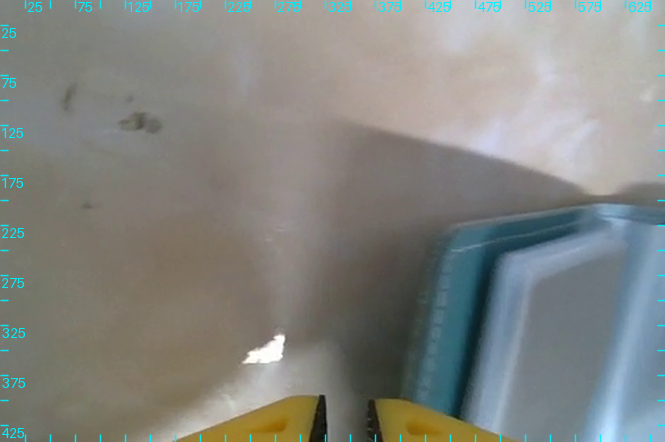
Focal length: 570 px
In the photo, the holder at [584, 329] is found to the right of the gripper.
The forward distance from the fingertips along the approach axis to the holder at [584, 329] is 2.9 centimeters.
